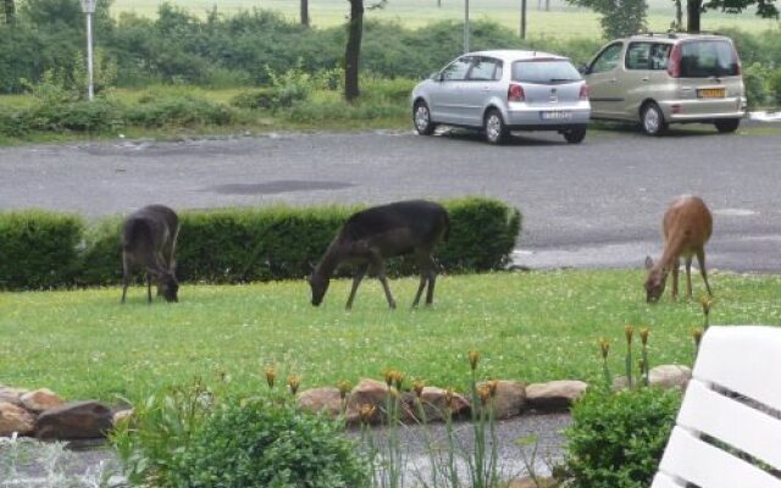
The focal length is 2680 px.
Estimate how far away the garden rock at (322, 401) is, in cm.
1492.8
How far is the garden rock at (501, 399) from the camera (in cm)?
1570.6
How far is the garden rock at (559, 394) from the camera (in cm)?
1586.2
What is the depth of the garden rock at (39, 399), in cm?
1534.3
